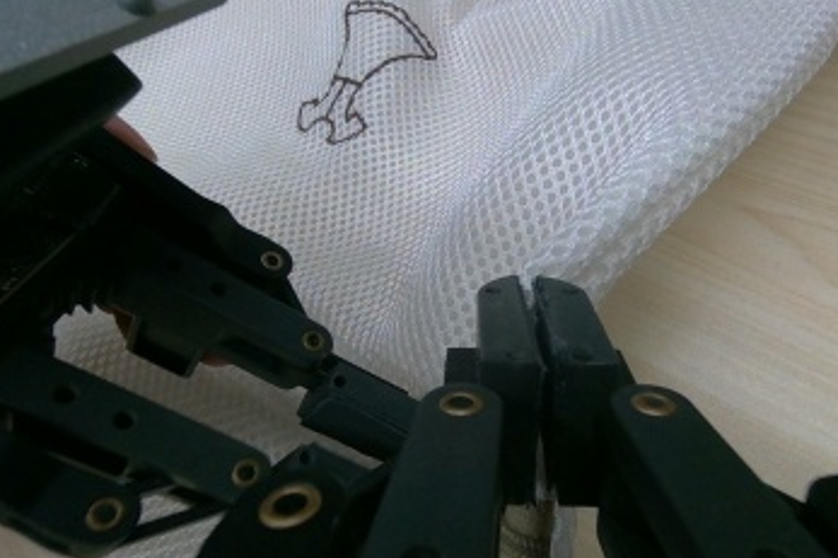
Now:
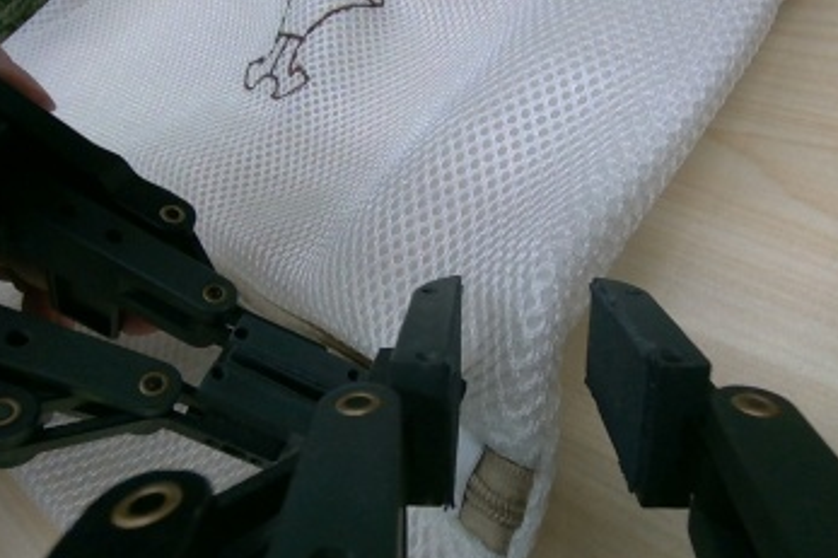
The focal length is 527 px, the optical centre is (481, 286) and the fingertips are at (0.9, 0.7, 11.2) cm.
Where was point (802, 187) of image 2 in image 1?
out of view
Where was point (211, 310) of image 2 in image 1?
[310, 357]
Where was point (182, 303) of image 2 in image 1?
[282, 351]
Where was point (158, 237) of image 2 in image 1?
[255, 286]
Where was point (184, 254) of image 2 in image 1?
[281, 303]
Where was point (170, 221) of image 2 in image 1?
[270, 267]
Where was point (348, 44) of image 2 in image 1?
[405, 95]
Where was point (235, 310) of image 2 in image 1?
[330, 358]
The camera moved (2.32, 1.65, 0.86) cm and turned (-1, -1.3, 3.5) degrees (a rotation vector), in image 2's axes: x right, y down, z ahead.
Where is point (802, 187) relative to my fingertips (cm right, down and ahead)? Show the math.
In image 1: out of view, so can't triangulate
Depth ~ 16.3 cm
Right of the camera = (x - centre x) * depth / focal length = (802 - 481) * 16.3 / 527 = 9.9 cm
Down from the camera = (y - centre y) * depth / focal length = (187 - 286) * 16.3 / 527 = -3.1 cm
From the fingertips = (right, down, depth) - fingertips = (9.9, -3.1, 16.3) - (0.9, 0.7, 11.2) = (9.0, -3.8, 5.1) cm
Would the fingertips close on that exact spot? no
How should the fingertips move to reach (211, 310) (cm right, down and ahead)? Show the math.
In image 1: (310, 357)
Lens distortion: small
With the camera's turn undone = (310, 357) rotated by (1, 1.3, -3.5) degrees = (328, 357)
Disparity in x = 328 - 211 = 117 px
Pixels from centre = 328 - 481 = -153 px
Depth = (focal length * move right - pixels from centre * move ahead) / disparity = (527 * 2.32 - (-153) * 0.86) / 117 = (1222.64 - (-131.58)) / 117 = 1354.22 / 117 = 11.6 cm
Right of the camera = (x - centre x) * depth / focal length = (211 - 481) * 11.6 / 527 = -5.9 cm
Down from the camera = (y - centre y) * depth / focal length = (310 - 286) * 11.6 / 527 = 0.5 cm
From the fingertips = (right, down, depth) - fingertips = (-5.9, 0.5, 11.6) - (0.9, 0.7, 11.2) = (-6.8, -0.2, 0.4) cm
Would the fingertips close on that exact spot? no
